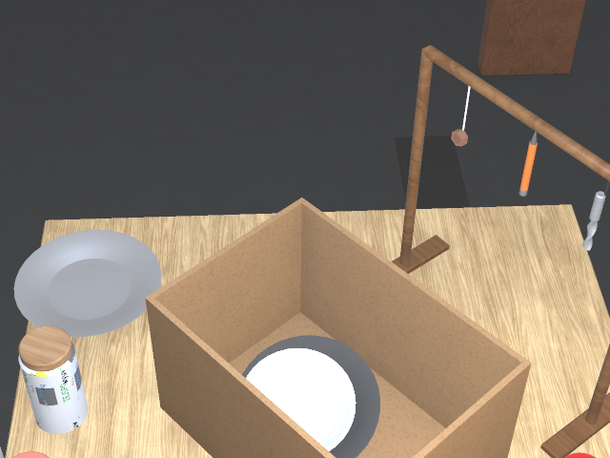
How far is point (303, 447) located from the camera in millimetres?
1165

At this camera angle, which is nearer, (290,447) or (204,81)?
(290,447)

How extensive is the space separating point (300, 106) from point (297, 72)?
6.95 inches

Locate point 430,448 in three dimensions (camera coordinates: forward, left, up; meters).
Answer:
(1.146, -0.133, -0.234)

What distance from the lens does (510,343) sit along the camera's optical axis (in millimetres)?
1535

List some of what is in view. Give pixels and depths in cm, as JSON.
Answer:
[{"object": "pen", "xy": [528, 165], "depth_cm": 129.7}, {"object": "jar", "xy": [52, 379], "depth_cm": 133.1}]

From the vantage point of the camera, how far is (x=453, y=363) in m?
1.336

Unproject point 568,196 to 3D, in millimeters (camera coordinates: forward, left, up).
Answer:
(3117, -762, 95)

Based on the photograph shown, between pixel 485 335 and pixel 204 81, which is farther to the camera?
pixel 204 81

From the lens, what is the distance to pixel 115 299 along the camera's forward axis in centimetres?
158.1

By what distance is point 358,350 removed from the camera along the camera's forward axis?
149.6 cm

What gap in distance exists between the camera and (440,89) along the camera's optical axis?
3474 millimetres

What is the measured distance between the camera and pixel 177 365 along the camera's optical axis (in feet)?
4.349

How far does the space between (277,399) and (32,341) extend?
1.051 feet

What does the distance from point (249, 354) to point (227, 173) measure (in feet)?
5.583

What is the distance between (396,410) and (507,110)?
1.428ft

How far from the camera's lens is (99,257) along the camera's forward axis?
1.640m

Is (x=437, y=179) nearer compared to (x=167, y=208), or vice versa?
(x=437, y=179)
